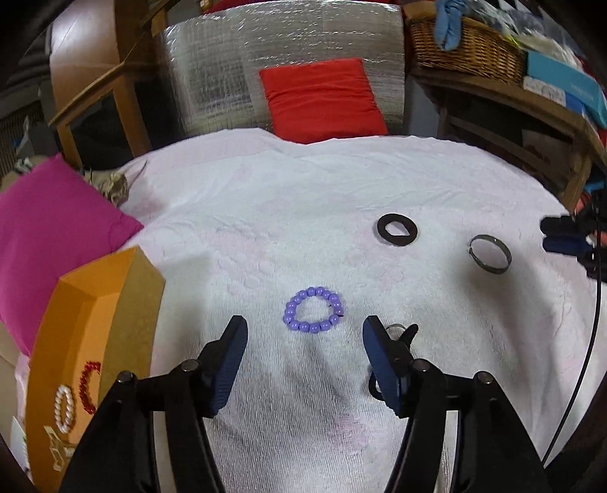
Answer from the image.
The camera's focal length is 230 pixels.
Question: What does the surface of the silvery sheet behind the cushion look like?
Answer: It is shiny and crinkled, like foil.

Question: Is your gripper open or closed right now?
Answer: Your gripper is open, with a wide gap between its two fingers.

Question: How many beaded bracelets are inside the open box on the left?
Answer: There are two beaded bracelets inside the box.

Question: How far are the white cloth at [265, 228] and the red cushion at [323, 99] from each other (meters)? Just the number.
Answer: 0.632

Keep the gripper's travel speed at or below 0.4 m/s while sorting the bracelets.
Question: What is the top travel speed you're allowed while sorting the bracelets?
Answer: 0.4 m/s

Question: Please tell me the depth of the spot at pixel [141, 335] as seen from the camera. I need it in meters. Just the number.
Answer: 0.178

